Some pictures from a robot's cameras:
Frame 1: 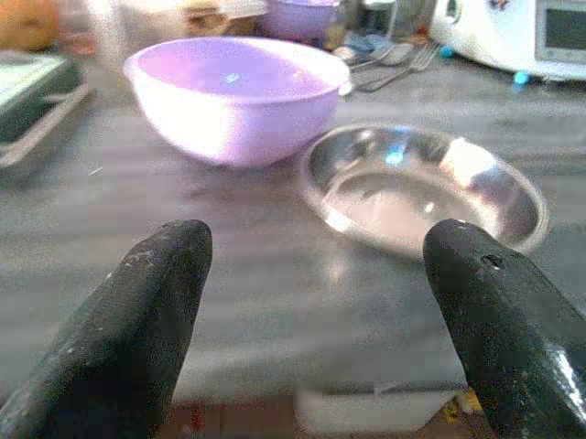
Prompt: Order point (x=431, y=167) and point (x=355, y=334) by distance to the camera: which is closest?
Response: Point (x=355, y=334) sits closer.

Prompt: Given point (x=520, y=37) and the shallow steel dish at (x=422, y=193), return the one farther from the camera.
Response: Point (x=520, y=37) is further away.

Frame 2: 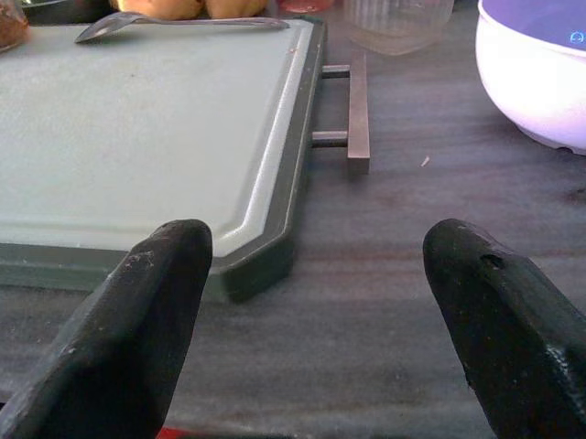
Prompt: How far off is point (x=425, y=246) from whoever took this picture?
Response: The camera is 9.8 centimeters from point (x=425, y=246).

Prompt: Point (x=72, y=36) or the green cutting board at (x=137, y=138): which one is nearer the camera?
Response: The closer one is the green cutting board at (x=137, y=138).

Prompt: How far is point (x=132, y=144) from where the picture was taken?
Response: 18.9 centimeters or so.

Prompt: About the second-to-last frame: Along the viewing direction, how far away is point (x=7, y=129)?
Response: I'd say 25.6 centimeters.

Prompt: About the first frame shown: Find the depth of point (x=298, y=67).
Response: I'd say 28.5 centimeters.

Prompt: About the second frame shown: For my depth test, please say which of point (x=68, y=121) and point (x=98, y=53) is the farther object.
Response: Looks like point (x=98, y=53).

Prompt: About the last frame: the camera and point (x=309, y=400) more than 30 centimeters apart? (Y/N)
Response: N.

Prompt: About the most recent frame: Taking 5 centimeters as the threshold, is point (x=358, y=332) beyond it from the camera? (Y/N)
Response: Y.

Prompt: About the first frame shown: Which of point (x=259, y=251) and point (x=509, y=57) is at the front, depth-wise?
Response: point (x=259, y=251)

